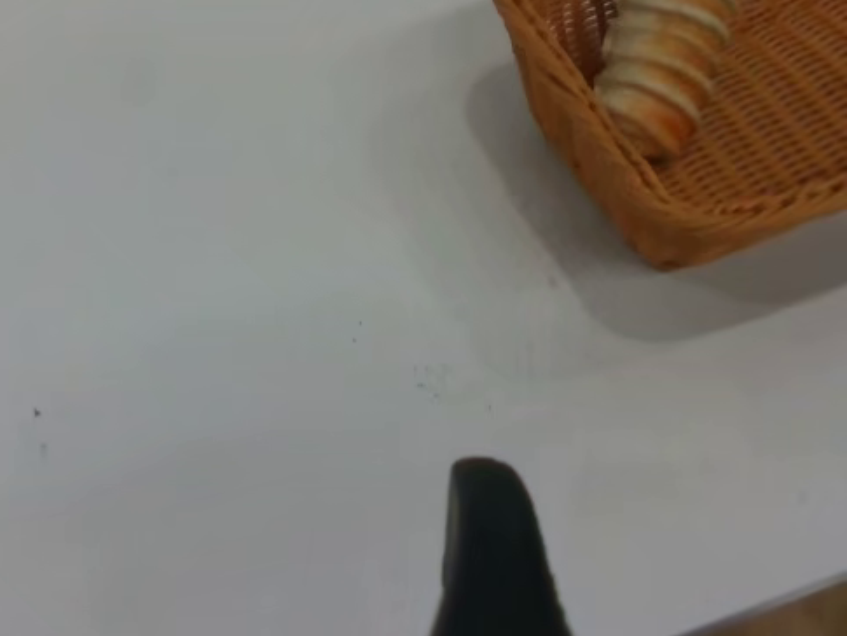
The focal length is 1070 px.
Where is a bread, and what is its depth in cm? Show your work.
Pixel: (673, 16)
Edge pixels: (615, 4), (732, 32)
Size in pixels = √((732 - 615)² + (32 - 4)²) = 120 px
True size ≈ 6.1 cm
Distance = focal length × true size / size in pixels = 1070 × 6.1 / 120 = 54.4 cm
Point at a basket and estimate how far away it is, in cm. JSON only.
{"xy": [550, 86], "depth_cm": 51.2}
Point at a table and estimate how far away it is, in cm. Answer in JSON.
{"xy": [734, 619], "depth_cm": 45.9}
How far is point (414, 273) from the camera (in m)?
0.569
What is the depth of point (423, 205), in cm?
59.3
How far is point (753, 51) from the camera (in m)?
0.606
